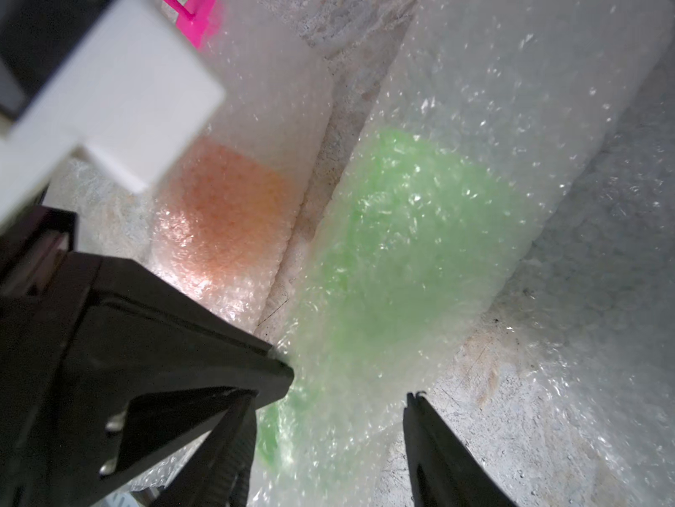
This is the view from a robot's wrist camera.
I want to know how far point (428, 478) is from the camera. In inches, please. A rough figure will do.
The depth is 3 inches.

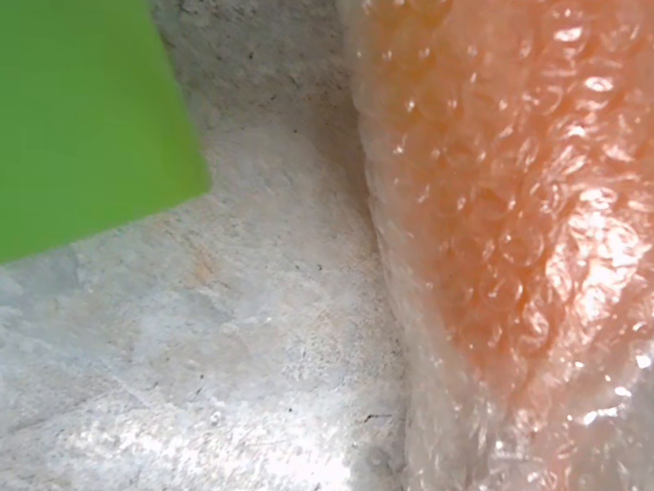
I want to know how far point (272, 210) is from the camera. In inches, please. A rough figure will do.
The depth is 7 inches.

